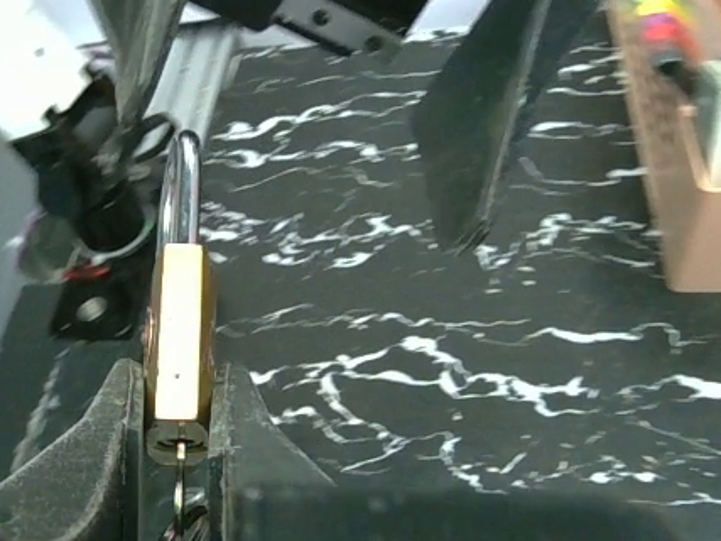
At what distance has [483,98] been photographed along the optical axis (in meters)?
0.206

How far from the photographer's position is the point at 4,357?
0.523 meters

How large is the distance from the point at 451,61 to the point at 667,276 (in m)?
0.326

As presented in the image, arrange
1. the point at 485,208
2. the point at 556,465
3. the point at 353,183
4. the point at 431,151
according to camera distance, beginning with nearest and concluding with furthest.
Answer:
the point at 485,208, the point at 431,151, the point at 556,465, the point at 353,183

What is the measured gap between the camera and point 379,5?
0.788ft

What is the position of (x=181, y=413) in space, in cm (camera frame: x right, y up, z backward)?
(-2.8, -2.2, -11.1)

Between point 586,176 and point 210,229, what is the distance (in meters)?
0.284

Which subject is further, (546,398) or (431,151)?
(546,398)

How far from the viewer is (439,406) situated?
1.513 ft

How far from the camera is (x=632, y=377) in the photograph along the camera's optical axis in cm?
46.1

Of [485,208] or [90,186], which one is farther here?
[90,186]

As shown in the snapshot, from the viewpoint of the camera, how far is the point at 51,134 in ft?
1.491

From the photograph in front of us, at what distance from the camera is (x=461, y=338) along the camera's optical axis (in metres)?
0.491

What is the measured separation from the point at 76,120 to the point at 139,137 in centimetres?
6.2

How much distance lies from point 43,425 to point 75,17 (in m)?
0.494

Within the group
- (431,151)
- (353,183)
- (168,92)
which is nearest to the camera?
(431,151)

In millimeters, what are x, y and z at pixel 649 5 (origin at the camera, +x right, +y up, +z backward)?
(171, 160, -485)

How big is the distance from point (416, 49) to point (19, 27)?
0.374 meters

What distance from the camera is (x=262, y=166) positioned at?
0.626 m

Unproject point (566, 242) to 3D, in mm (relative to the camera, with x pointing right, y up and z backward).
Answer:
(136, 19, -532)

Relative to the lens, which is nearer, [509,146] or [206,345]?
[206,345]

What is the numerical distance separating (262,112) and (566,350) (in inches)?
13.80

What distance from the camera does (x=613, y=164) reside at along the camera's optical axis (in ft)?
1.883
